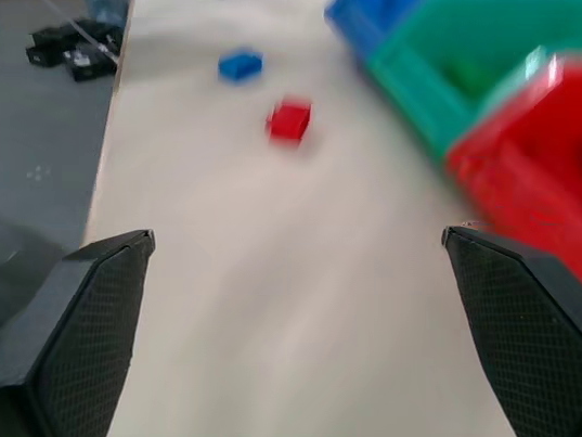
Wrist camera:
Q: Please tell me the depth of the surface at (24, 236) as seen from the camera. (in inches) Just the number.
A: 15.4
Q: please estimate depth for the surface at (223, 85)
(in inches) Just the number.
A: 13.2
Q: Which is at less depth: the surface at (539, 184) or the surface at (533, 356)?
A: surface at (533, 356)
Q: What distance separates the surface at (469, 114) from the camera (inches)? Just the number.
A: 8.5
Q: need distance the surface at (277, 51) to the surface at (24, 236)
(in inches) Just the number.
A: 11.5
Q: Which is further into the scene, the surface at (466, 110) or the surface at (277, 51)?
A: surface at (277, 51)
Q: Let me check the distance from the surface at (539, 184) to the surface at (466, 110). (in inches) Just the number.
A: 2.3
